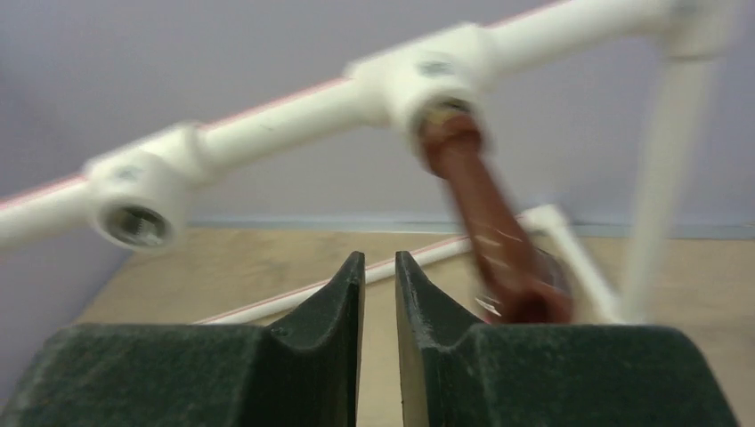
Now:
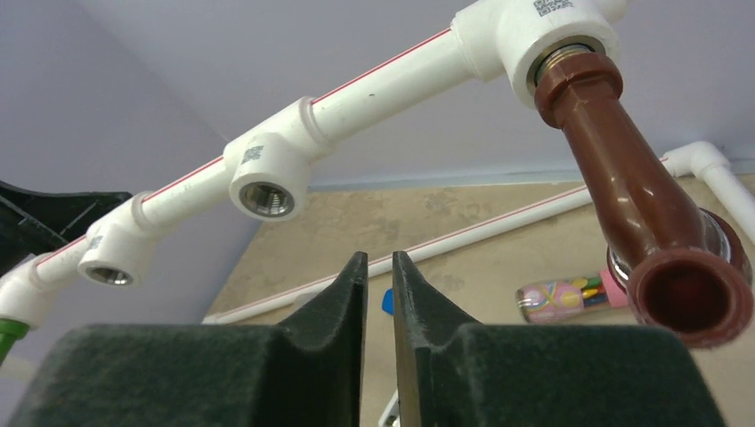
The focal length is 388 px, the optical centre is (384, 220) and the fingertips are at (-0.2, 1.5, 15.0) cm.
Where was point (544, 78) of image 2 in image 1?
[427, 132]
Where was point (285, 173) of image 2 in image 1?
[162, 198]
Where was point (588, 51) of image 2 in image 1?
[463, 114]
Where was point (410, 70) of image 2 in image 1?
[310, 111]
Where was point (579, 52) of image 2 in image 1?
[456, 114]
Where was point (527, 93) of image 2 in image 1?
[413, 143]
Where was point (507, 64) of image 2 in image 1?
[396, 116]
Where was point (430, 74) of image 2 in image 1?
[327, 117]
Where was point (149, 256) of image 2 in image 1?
out of view
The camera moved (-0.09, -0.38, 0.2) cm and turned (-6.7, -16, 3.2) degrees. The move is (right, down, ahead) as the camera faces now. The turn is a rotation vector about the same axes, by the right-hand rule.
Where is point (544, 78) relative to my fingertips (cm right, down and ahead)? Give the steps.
Same point in image 1: (427, 132)
Lens distortion: small, but the point shifts too little to triangulate reliably
Depth: about 13.5 cm
Right of the camera = (x - centre x) * depth / focal length = (544 - 384) * 13.5 / 388 = 5.6 cm
Down from the camera = (y - centre y) * depth / focal length = (78 - 220) * 13.5 / 388 = -4.9 cm
From the fingertips = (right, down, depth) - fingertips = (5.6, -4.9, 13.5) - (-0.2, 1.5, 15.0) = (5.8, -6.4, -1.5) cm
Between the fingers? no
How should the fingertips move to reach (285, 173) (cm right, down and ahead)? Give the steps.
Same point in image 1: (162, 198)
Lens distortion: small
With the camera's turn undone = (162, 198) rotated by (6.7, 16, -3.2) degrees = (285, 165)
Parallax in y = 165 - 173 = -8 px, too small to triangulate
Depth: about 19.2 cm
Right of the camera = (x - centre x) * depth / focal length = (285 - 384) * 19.2 / 388 = -4.9 cm
Down from the camera = (y - centre y) * depth / focal length = (173 - 220) * 19.2 / 388 = -2.3 cm
From the fingertips = (right, down, depth) - fingertips = (-4.9, -2.3, 19.2) - (-0.2, 1.5, 15.0) = (-4.7, -3.8, 4.2) cm
Between the fingers? no
